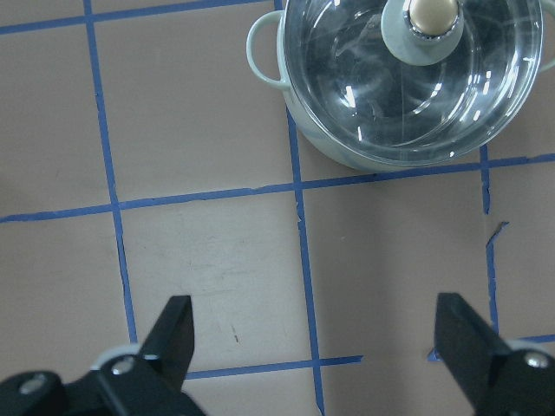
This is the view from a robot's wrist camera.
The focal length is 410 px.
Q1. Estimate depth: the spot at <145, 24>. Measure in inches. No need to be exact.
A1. Measured from the camera, the spot at <145, 24> is 20 in away.

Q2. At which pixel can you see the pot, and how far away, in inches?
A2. <347, 147>, 15 in

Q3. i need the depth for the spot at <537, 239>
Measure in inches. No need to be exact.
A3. The range from the camera to the spot at <537, 239> is 20 in.

